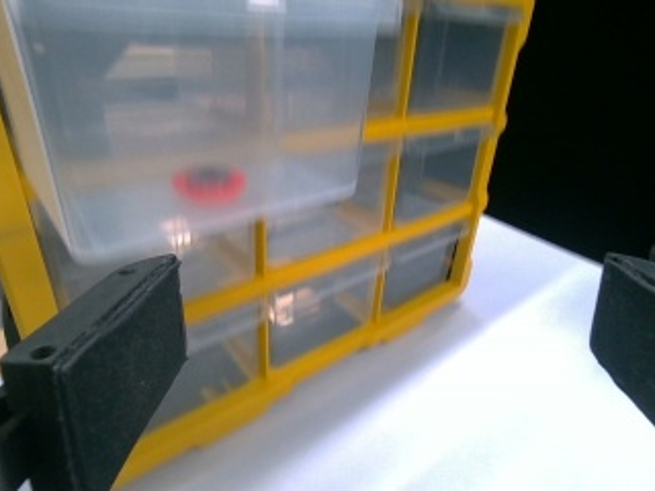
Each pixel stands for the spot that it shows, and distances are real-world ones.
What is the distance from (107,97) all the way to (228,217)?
2.19 inches

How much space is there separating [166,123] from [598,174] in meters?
1.162

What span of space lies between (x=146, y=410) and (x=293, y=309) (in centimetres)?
26.4

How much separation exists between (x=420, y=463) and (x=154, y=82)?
302mm

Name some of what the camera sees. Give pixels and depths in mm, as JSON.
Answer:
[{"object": "drawer", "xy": [201, 123], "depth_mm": 145}]

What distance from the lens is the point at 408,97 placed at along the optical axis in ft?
1.065

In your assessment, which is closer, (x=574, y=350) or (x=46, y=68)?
(x=46, y=68)

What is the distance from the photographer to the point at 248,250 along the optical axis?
0.958ft

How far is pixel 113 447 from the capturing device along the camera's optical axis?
2.84 inches

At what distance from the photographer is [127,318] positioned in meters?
0.075

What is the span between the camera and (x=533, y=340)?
0.445 metres

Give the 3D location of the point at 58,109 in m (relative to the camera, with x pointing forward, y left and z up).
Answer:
(0.122, 0.073, 0.037)

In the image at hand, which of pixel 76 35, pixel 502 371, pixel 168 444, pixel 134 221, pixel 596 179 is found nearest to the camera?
pixel 76 35

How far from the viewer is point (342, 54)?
160 mm

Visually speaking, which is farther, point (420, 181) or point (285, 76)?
point (420, 181)

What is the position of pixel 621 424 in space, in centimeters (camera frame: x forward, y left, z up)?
(35.7, -24.3, -14.8)

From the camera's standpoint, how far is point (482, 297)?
1.666 ft

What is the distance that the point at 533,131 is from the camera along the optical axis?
115.5 cm
